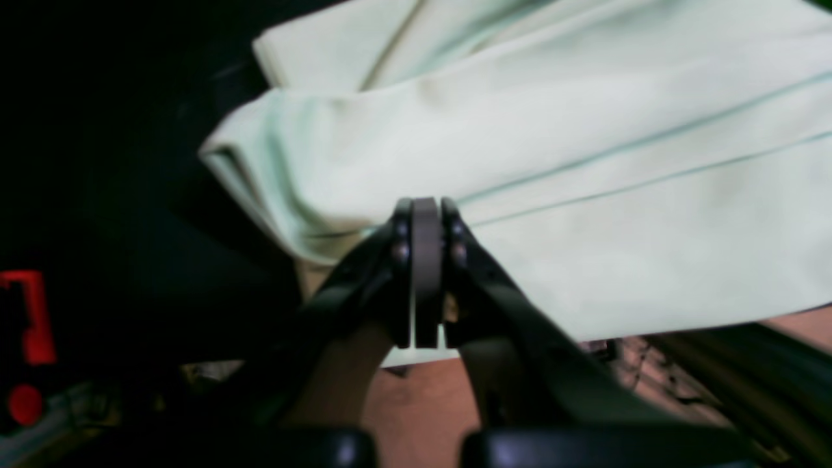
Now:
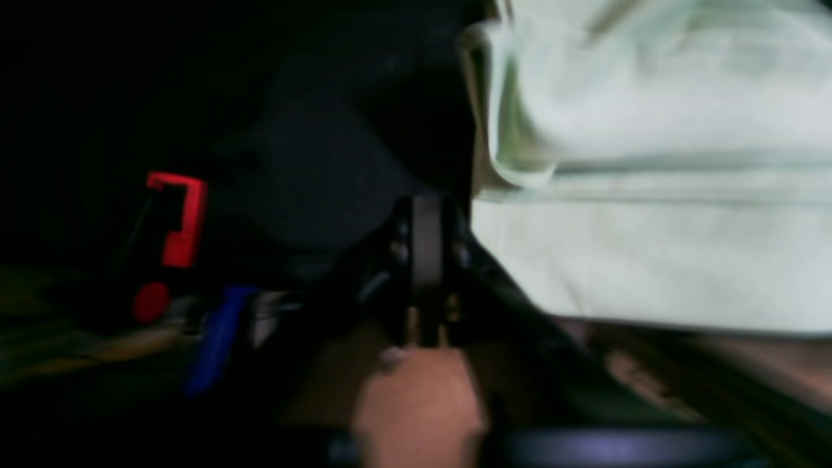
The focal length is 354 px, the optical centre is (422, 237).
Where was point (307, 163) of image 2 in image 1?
[137, 234]
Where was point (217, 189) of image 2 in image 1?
[61, 277]
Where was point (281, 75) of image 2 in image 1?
[90, 146]
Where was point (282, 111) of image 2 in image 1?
[100, 184]
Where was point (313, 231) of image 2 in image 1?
[160, 305]
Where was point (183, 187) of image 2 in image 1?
[19, 282]
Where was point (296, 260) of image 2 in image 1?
[150, 338]
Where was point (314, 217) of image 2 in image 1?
[157, 290]
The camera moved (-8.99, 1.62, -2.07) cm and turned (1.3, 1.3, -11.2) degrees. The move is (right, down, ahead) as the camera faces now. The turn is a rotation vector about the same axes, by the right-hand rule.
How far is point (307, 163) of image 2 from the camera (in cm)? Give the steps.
Match in image 1: (137, 234)
Lens distortion: small
Corrected for the turn = (137, 234) rotated by (-1.3, -1.3, 11.2) degrees = (129, 185)
Shift in x = 129 - 307 = -178 px
Pixels from centre = 129 - 422 = -293 px
Depth = (focal length * move right - pixels from centre * move ahead) / shift = (354 * (-8.99) - (-293) * (-2.07)) / (-178) = (-3182.46 - 606.51) / (-178) = -3788.97 / (-178) = 21.3 cm
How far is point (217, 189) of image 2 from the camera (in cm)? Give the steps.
Match in image 1: (61, 277)
Lens distortion: small
Corrected for the turn = (61, 277) rotated by (-1.3, -1.3, 11.2) degrees = (42, 213)
Shift in x = 42 - 217 = -175 px
Pixels from centre = 42 - 422 = -380 px
Depth = (focal length * move right - pixels from centre * move ahead) / shift = (354 * (-8.99) - (-380) * (-2.07)) / (-175) = (-3182.46 - 786.6) / (-175) = -3969.06 / (-175) = 22.7 cm
